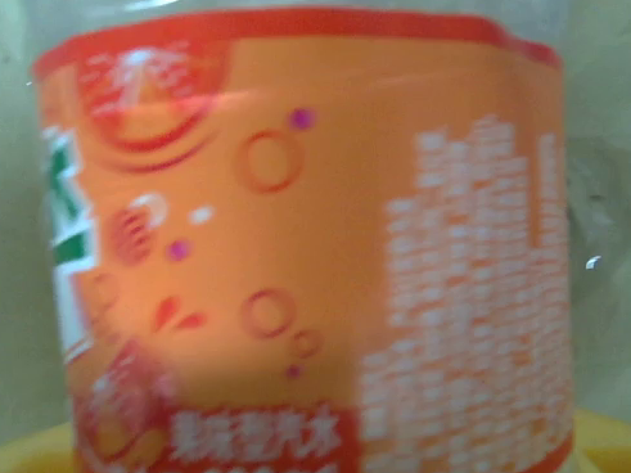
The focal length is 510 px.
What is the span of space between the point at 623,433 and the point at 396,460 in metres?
0.042

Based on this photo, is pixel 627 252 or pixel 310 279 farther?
pixel 627 252

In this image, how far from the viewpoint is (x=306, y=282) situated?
4.9 centimetres

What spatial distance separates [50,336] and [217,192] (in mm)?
218

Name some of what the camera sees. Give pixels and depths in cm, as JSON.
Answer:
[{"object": "orange-labelled bottle", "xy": [302, 258], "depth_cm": 4.9}]

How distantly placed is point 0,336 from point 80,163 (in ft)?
0.626

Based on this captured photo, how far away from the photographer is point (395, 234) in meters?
0.051

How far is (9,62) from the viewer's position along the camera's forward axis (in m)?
0.185

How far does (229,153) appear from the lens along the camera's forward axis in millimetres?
49

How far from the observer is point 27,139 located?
0.667 feet

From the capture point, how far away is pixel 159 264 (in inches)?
1.98

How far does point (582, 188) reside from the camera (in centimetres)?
16.8

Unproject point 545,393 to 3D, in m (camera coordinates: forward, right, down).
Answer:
(0.059, 0.028, 0.019)

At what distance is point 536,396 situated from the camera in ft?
0.191

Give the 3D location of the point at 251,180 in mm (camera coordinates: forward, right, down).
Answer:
(49, -6, -5)

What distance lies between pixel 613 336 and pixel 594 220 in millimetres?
39

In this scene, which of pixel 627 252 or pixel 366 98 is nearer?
pixel 366 98
